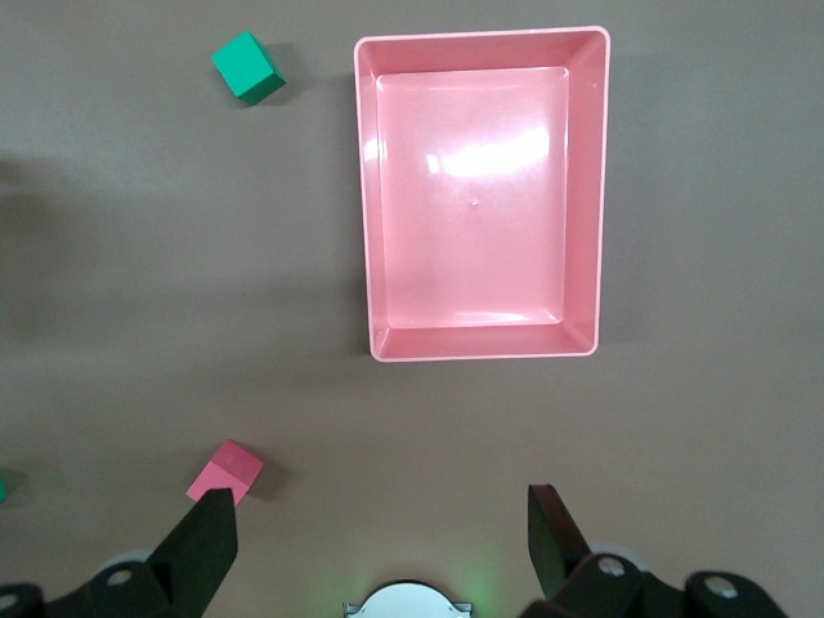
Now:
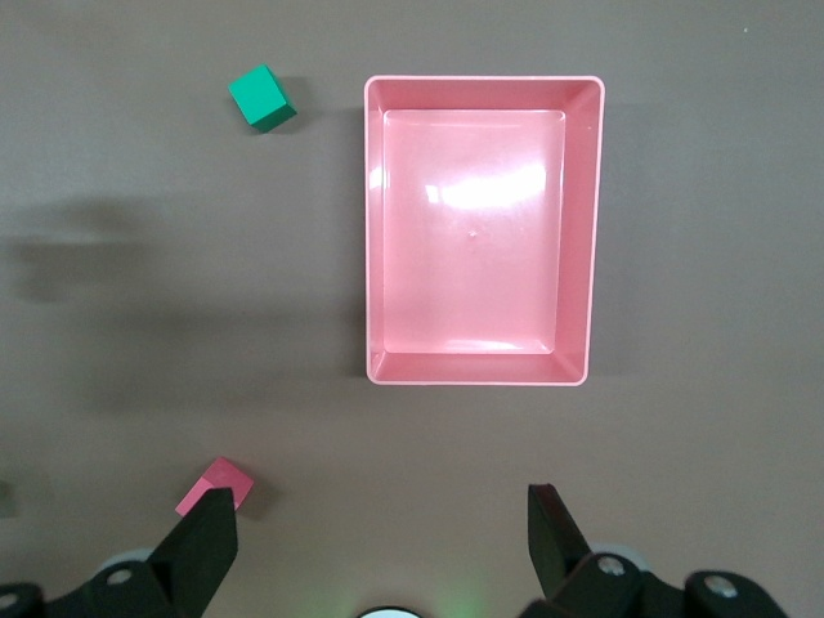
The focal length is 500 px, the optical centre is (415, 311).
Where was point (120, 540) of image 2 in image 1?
[135, 524]
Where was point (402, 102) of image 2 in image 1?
[395, 65]
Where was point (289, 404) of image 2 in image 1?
[294, 385]
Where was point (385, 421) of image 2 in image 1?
[392, 398]
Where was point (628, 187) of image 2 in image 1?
[637, 146]
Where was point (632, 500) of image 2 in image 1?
[646, 468]
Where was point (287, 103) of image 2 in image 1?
[275, 72]
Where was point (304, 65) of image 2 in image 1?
[290, 30]
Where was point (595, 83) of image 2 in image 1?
[600, 33]
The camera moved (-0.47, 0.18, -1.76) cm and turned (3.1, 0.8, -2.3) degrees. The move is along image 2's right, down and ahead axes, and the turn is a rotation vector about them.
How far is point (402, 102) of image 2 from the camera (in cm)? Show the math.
In image 1: (395, 65)
Lens distortion: small
Corrected for the turn = (395, 65) rotated by (-3.1, -0.8, 2.3) degrees = (398, 97)
Parallax in y = 97 - 102 = -5 px, too small to triangulate
Estimated depth ≈ 56.3 cm
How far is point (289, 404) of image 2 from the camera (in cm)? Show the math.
In image 1: (294, 385)
Lens distortion: small
Corrected for the turn = (294, 385) rotated by (-3.1, -0.8, 2.3) degrees = (282, 408)
Parallax in x = 282 - 289 = -7 px, too small to triangulate
Estimated depth ≈ 65.9 cm
